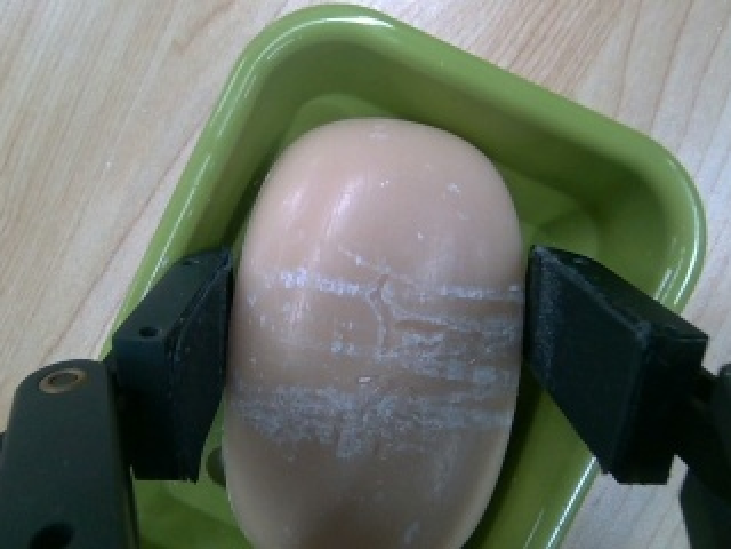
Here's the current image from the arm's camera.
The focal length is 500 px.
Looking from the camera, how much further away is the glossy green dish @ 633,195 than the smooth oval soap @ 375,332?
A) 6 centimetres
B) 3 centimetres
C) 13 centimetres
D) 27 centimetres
B

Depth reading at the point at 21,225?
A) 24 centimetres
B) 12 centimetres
B

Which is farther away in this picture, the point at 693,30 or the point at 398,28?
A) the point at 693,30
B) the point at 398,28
A

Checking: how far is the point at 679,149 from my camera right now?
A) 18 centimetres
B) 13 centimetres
B

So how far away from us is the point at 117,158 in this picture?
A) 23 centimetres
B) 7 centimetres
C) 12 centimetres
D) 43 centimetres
C

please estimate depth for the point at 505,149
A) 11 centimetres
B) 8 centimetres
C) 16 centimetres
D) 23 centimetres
A

